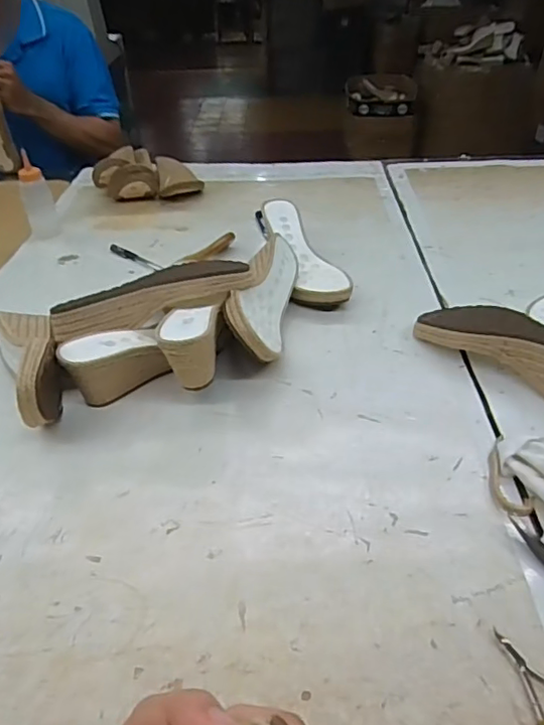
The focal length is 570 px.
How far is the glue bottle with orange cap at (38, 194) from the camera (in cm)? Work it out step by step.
Endpoints: (22, 149), (49, 238)
True size ≈ 15.8 cm
Size in the image = sqrt((49 - 22)^2 + (238 - 149)^2) = 93 px
Depth = focal length * true size / size in the image = 570 * 15.8 / 93 = 96.8 cm
